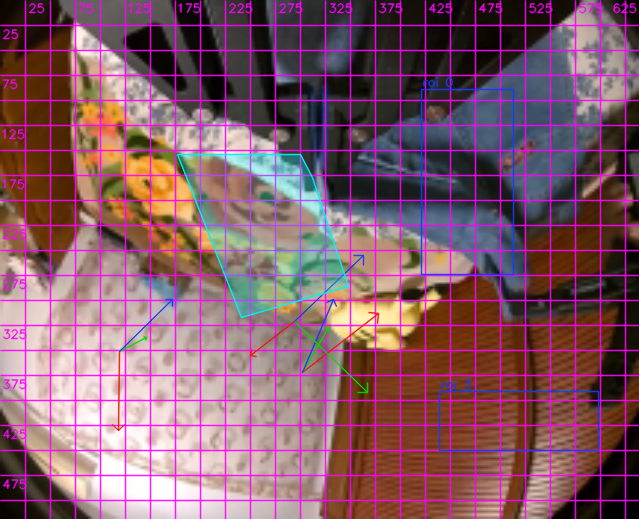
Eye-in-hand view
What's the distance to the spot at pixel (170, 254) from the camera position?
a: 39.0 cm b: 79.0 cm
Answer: b
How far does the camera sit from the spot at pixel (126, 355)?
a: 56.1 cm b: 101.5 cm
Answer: b
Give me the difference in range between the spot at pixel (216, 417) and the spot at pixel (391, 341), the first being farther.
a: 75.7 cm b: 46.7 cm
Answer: b
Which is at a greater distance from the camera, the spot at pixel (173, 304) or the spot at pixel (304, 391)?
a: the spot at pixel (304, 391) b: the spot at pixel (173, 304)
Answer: a
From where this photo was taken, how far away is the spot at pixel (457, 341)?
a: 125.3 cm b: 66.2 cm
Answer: b
